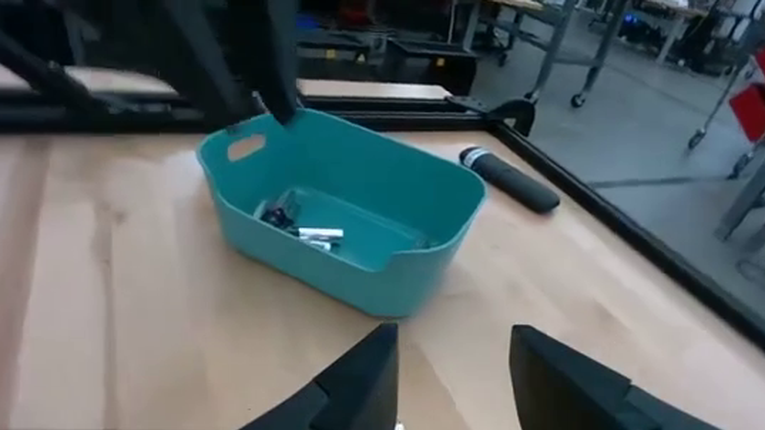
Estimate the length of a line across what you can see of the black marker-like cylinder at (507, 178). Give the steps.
Actual span ≈ 13.8 cm
Opposite edges: (461, 150), (554, 207)
Span in the image = √((554 - 461)² + (207 - 150)²) = 109 px
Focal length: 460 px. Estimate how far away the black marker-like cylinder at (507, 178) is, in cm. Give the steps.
Distance from the camera = focal length × actual span / span in the image = 460 × 13.8 / 109 = 58.2 cm
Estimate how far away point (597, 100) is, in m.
4.161
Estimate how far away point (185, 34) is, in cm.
15.1
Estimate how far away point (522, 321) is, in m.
0.380
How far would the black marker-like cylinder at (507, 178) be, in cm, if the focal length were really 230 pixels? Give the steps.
Distance from the camera = focal length × actual span / span in the image = 230 × 13.8 / 109 = 29.1 cm
